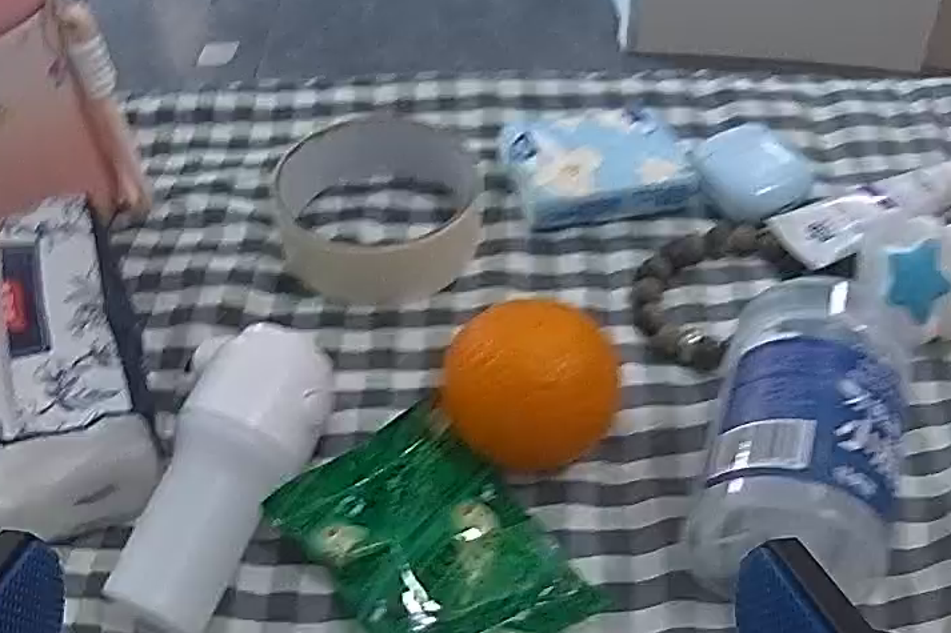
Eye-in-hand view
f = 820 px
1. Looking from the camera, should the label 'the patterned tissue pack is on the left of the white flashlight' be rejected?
no
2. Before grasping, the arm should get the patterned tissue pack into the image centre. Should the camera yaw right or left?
left
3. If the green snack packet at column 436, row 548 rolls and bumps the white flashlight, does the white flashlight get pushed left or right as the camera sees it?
left
